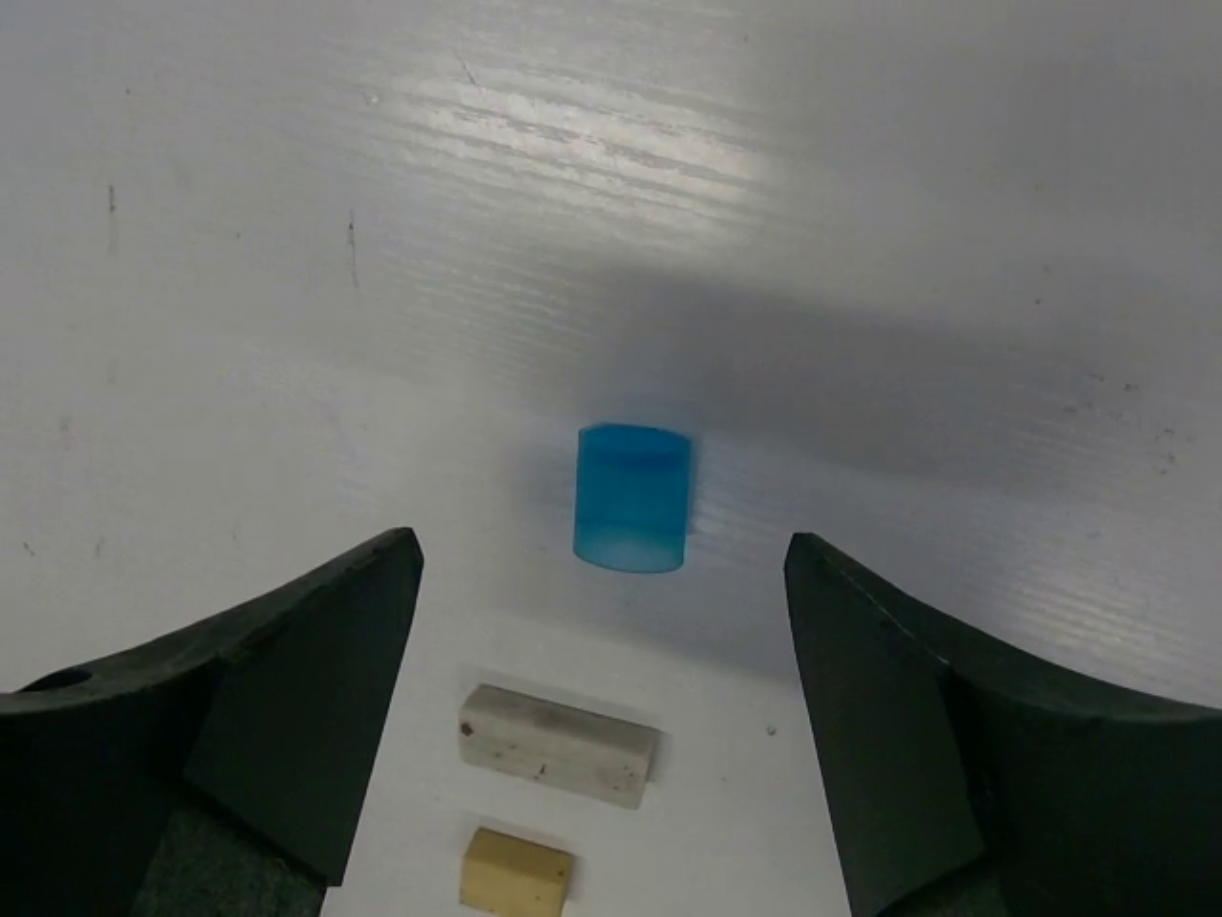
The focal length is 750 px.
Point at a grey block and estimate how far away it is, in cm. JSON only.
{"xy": [558, 742], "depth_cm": 20.6}
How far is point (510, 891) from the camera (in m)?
0.229
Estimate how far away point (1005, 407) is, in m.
0.156
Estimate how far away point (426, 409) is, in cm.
18.3
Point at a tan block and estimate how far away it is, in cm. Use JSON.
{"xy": [518, 877], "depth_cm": 22.7}
